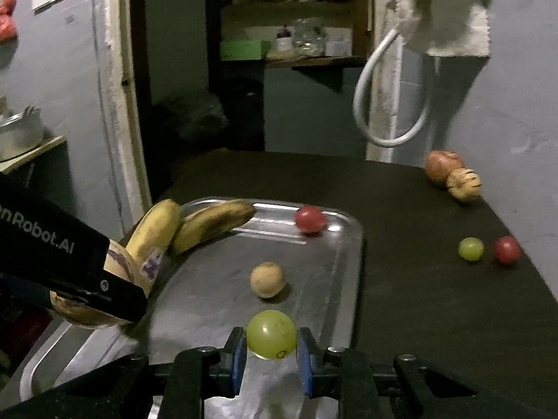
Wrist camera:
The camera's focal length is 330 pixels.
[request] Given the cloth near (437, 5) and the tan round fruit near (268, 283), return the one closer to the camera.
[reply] The nearer one is the tan round fruit.
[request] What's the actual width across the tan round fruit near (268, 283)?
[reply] Probably around 0.027 metres.
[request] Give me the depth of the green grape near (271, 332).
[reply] Roughly 0.145 metres.
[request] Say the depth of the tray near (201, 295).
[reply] 0.268 metres.
